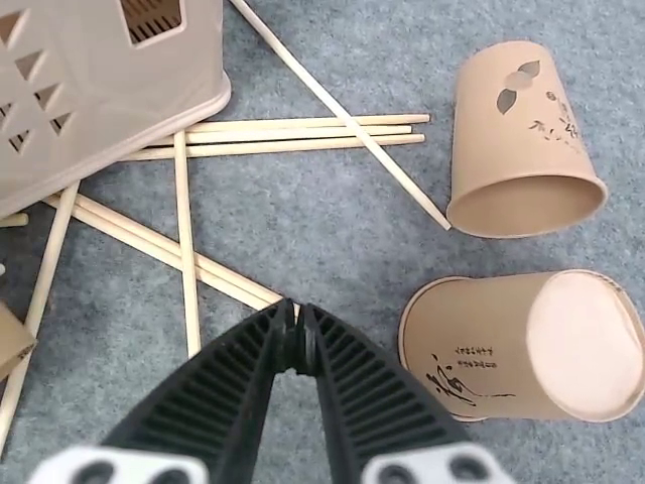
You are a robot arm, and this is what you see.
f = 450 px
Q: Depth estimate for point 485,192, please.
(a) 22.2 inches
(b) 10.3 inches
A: b
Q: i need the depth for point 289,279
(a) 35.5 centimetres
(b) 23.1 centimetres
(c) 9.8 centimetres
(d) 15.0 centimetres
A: b
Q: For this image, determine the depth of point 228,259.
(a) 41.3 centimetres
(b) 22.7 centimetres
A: b
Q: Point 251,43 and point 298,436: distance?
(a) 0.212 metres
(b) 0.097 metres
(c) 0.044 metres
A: a
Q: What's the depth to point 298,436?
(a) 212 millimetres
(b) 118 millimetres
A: a
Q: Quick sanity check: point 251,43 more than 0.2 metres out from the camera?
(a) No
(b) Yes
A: b
